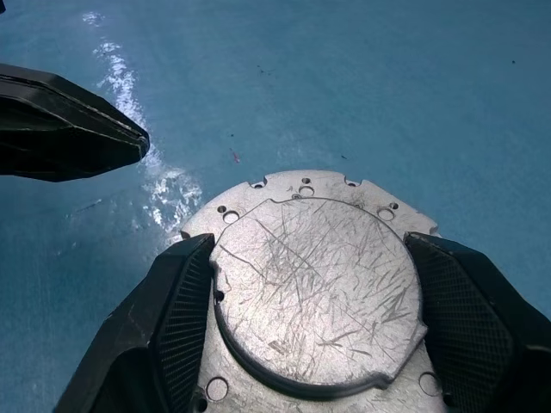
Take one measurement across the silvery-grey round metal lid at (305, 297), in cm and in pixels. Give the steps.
Physical size ≈ 5.2 cm
Opposite edges: (216, 305), (419, 289)
Apparent size = √((419 - 216)² + (305 - 289)²) = 204 px
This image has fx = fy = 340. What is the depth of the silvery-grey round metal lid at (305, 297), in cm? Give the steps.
Depth = focal length · physical size / apparent size = 340 · 5.2 / 204 = 8.7 cm
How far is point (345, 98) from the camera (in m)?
0.225
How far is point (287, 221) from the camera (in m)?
0.102
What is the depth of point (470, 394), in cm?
6.9
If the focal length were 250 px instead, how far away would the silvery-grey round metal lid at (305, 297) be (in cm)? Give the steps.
Depth = focal length · physical size / apparent size = 250 · 5.2 / 204 = 6.4 cm
